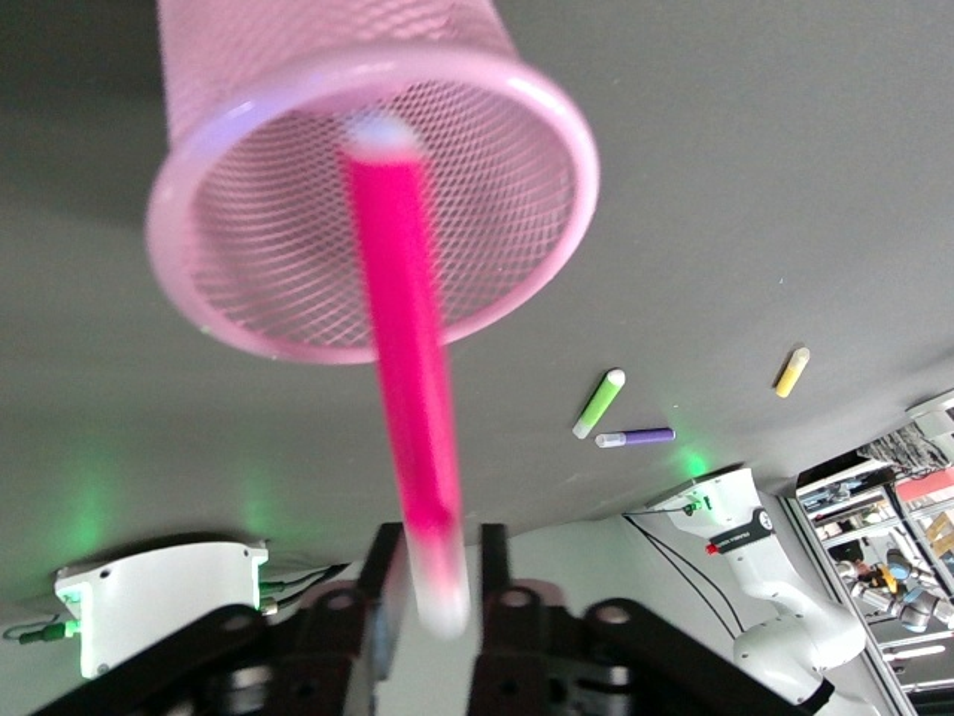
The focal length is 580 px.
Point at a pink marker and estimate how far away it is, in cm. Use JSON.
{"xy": [385, 167], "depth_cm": 11.2}
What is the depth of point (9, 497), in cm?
37.1
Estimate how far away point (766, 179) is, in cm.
30.8
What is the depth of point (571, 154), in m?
0.107
